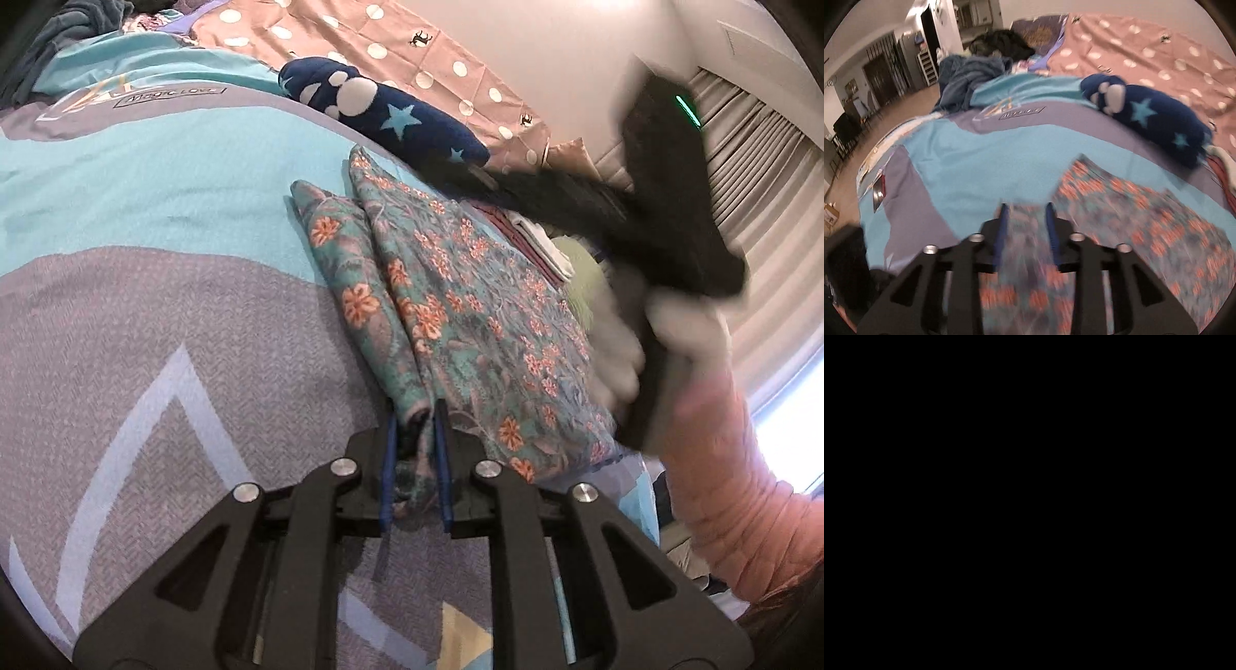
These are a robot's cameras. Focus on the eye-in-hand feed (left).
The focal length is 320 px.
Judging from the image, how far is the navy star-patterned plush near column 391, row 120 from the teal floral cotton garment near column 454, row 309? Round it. About 33 centimetres apart.
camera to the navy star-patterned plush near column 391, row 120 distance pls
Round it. That's 37 centimetres.
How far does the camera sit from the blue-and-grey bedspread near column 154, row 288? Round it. I'd say 9 centimetres.
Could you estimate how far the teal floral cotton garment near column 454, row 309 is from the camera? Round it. 19 centimetres.
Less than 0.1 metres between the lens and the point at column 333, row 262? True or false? false
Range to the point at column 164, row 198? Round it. 12 centimetres from the camera.
